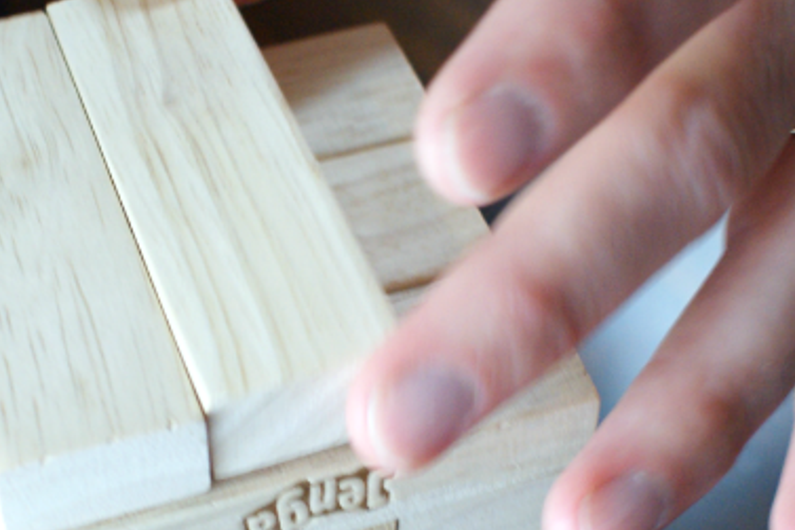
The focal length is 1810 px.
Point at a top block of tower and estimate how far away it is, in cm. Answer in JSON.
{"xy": [123, 252], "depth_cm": 20.5}
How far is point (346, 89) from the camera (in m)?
0.24
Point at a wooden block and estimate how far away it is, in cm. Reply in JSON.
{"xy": [289, 484], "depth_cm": 20.5}
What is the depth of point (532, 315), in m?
0.21
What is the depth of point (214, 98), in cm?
21.9
